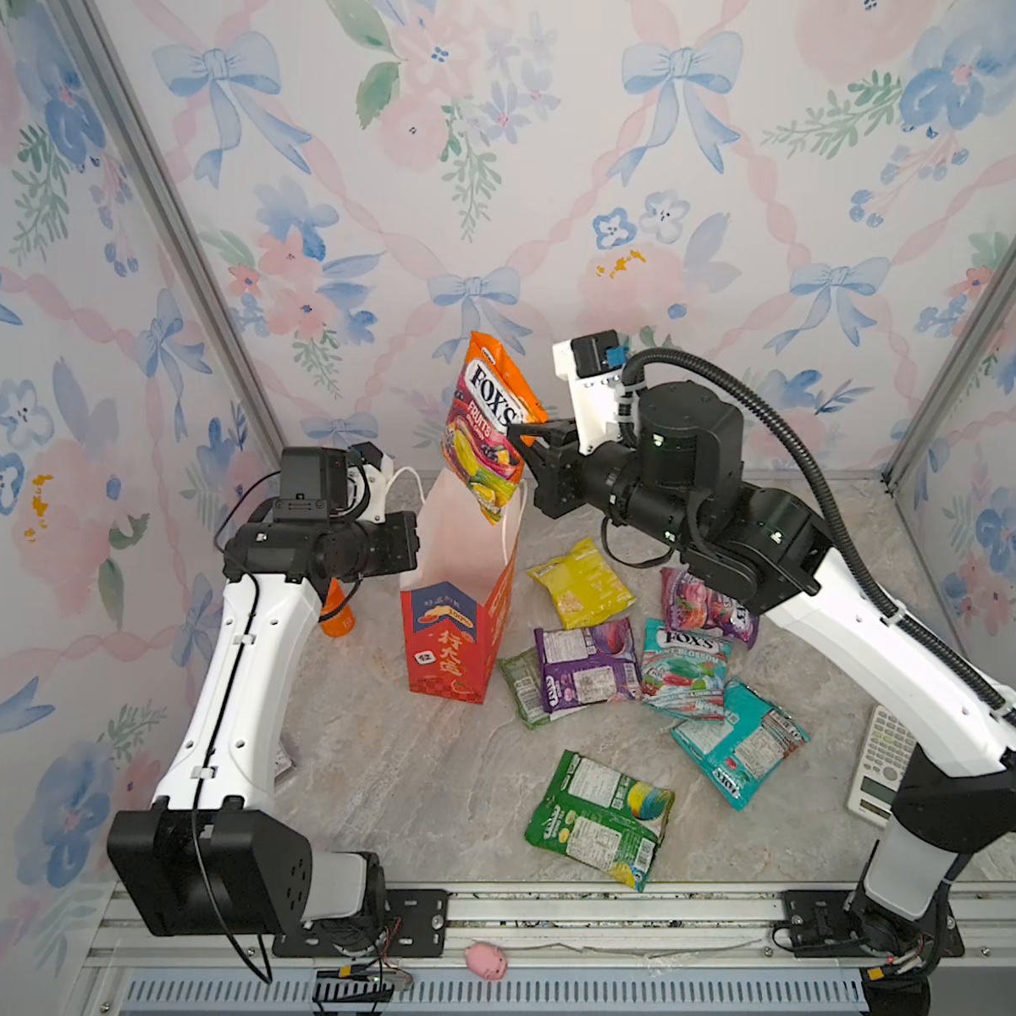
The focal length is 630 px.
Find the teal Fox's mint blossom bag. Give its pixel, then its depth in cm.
(681, 676), 92.5 cm
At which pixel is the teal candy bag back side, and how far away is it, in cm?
(737, 755), 85.7 cm
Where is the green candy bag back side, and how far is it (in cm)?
(611, 823), 79.9 cm
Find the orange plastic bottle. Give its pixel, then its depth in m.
(342, 623), 0.987 m
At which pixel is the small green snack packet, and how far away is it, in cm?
(521, 668), 96.3 cm
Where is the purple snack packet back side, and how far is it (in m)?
(589, 665), 0.944 m
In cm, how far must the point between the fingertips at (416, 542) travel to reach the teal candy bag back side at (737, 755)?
51.5
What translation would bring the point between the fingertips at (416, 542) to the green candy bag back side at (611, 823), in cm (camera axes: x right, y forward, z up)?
24.4, 0.9, -35.5
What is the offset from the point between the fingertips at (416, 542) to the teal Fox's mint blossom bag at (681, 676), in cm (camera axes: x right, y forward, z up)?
35.8, 13.4, -19.6
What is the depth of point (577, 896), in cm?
78.8
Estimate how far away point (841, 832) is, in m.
0.827
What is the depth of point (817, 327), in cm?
103.3
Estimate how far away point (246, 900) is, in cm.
40.8
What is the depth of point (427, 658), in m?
0.858
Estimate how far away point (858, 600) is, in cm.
43.9
